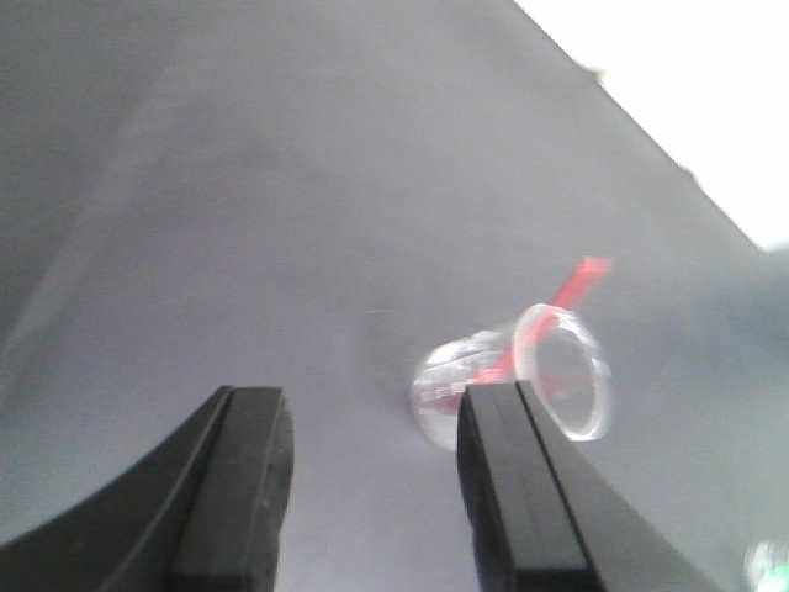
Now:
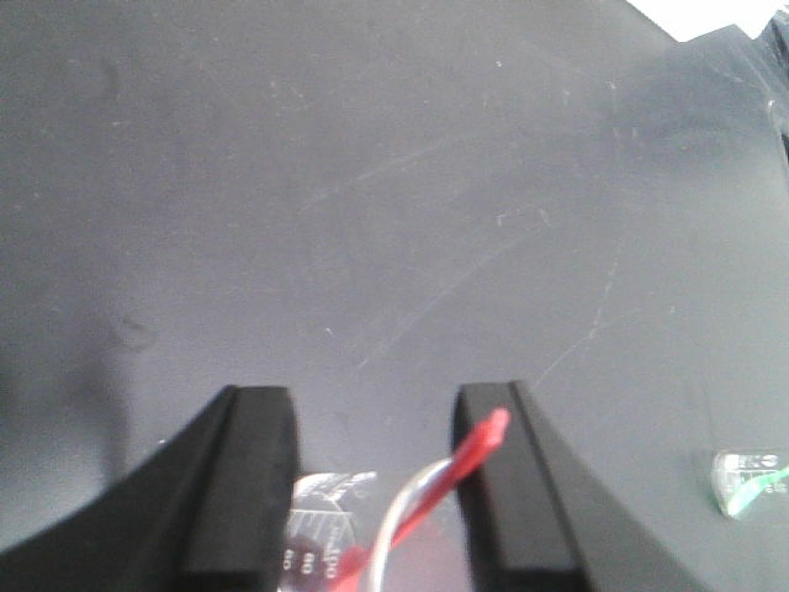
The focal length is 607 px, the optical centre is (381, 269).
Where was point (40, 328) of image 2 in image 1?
[334, 230]
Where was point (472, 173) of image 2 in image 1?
[580, 244]
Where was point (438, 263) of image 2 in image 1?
[548, 289]
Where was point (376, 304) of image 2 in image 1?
[505, 295]
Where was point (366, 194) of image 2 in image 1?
[508, 230]
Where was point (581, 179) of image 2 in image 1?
[662, 279]
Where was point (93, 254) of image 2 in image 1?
[362, 204]
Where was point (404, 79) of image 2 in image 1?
[542, 172]
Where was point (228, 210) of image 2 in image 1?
[429, 208]
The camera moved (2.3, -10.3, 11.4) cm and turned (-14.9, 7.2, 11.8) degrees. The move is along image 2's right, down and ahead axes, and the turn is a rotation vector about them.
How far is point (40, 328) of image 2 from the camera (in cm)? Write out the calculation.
In image 1: (334, 230)
Lens distortion: small
Without the rotation = (334, 230) rotated by (14.9, -7.2, -11.8) degrees = (227, 83)
Parallax in y = 83 - 328 = -245 px
Pixels from centre = 83 - 269 = -186 px
Depth = (focal length * move down - pixels from centre * move ahead) / parallax = (607 * (-10.3) - (-186) * 11.4) / (-245) = (-6252.1 - (-2120.4)) / (-245) = -4131.7 / (-245) = 16.9 cm
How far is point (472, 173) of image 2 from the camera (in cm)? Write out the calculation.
In image 1: (580, 244)
Lens distortion: small
Without the rotation = (580, 244) rotated by (14.9, -7.2, -11.8) degrees = (481, 51)
Parallax in y = 51 - 173 = -122 px
Pixels from centre = 51 - 269 = -218 px
Depth = (focal length * move down - pixels from centre * move ahead) / parallax = (607 * (-10.3) - (-218) * 11.4) / (-122) = (-6252.1 - (-2485.2)) / (-122) = -3766.9 / (-122) = 30.9 cm
